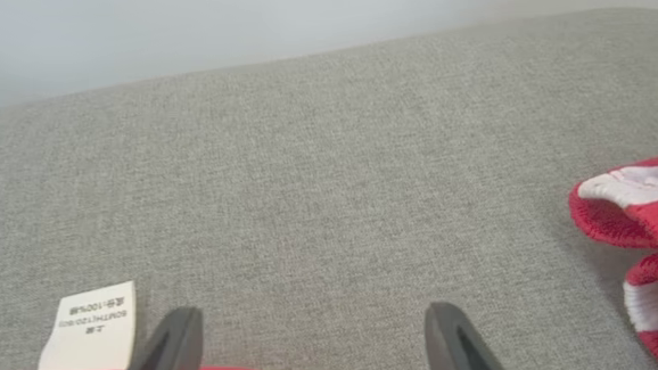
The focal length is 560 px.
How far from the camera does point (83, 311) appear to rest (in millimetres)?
177

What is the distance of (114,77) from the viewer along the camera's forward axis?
462mm

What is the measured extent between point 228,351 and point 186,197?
77 millimetres

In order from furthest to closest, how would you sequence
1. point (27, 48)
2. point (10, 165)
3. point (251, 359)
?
point (27, 48), point (10, 165), point (251, 359)

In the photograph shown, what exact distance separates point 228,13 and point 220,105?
0.627ft

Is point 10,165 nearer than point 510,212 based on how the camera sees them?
No

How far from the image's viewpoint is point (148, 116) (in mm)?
278

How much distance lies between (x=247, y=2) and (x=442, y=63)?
0.658 ft

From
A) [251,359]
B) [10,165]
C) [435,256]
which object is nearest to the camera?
[251,359]

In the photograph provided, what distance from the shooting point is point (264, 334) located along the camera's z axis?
0.174 meters

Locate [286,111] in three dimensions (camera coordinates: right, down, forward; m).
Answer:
(-0.019, -0.033, 0.273)

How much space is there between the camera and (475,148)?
0.242 metres

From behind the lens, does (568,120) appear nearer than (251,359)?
No

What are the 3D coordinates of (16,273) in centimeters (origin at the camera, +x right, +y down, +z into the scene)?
(-11.2, 3.1, 19.9)

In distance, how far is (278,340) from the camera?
0.564ft

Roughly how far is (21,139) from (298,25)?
0.822ft

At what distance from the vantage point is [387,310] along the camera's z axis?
17.9 centimetres

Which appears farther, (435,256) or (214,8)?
(214,8)

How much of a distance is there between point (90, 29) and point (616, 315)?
1.328 ft

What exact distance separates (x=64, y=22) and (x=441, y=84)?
0.957ft

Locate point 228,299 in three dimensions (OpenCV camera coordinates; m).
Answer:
(-0.034, 0.038, 0.184)

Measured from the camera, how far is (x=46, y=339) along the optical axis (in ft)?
0.577

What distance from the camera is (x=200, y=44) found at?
1.513 ft
